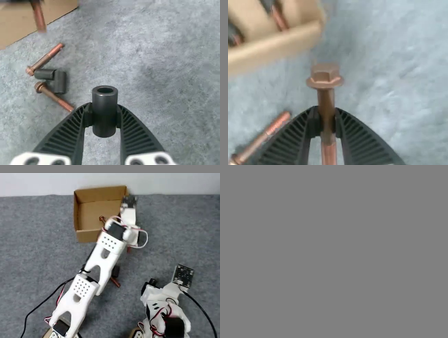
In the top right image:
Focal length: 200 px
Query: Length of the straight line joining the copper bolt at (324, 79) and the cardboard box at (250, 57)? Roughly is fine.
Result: I'd say 8 cm.
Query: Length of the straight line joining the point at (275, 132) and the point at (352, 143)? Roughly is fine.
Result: I'd say 14 cm.
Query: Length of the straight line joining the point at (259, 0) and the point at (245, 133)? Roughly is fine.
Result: I'd say 14 cm.
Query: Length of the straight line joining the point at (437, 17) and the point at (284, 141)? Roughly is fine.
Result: I'd say 25 cm.
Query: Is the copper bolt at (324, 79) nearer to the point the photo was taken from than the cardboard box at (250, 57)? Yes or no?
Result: yes
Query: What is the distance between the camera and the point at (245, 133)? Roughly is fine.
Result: Somewhere near 21 cm.
